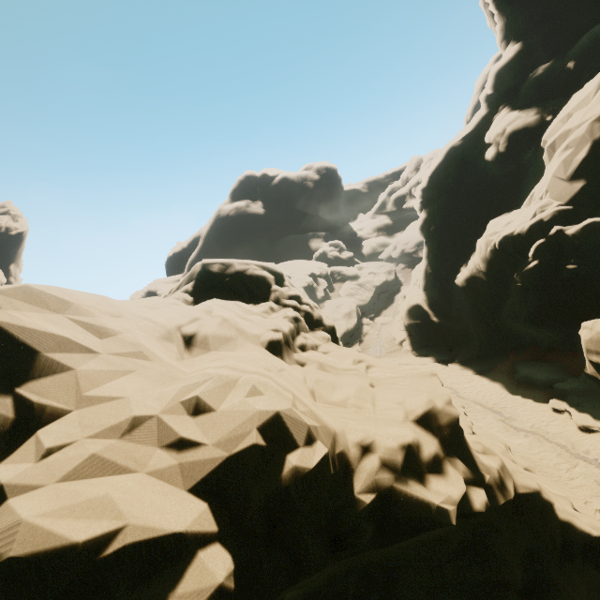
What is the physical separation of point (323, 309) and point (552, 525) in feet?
118

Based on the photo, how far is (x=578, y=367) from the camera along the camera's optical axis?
19.2 m

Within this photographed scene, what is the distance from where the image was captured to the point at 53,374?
4.09 meters

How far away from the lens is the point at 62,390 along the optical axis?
13.1 ft

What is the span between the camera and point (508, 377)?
22.4 meters

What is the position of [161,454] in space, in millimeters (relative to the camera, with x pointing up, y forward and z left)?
(-1901, 3697, 1704)

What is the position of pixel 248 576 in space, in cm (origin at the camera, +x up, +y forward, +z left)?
(-302, 328, 56)

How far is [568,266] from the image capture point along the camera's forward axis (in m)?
15.7

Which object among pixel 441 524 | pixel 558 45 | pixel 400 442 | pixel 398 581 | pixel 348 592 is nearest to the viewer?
pixel 441 524

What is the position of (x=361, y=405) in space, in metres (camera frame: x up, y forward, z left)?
(-2.46, 7.00, -1.43)

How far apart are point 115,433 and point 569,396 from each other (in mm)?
22116

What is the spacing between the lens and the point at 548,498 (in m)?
7.52

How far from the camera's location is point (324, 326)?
11578mm

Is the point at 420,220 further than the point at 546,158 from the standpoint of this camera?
Yes

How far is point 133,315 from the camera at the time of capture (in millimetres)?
6172

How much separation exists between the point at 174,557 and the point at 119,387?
2290 mm

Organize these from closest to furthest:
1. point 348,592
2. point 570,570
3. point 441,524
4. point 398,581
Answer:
point 441,524 → point 348,592 → point 398,581 → point 570,570

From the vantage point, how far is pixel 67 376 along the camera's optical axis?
4.16 m

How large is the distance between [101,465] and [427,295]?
35084 millimetres

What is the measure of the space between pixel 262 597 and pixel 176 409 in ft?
8.05

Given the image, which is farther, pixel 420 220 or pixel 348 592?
pixel 420 220

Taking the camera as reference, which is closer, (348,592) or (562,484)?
(348,592)

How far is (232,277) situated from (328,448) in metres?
7.30
